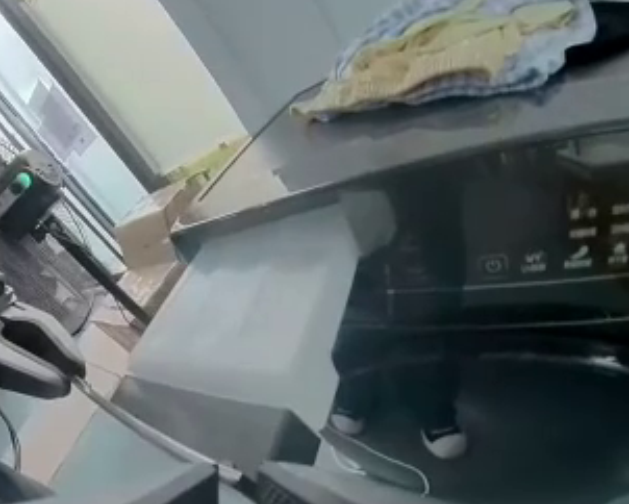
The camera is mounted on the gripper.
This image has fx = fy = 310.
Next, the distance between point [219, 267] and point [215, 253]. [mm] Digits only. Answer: 28
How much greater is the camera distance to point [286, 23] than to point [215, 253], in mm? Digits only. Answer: 477
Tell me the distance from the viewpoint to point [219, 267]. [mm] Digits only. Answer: 285
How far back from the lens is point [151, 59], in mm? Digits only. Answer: 1247
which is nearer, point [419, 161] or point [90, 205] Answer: point [419, 161]
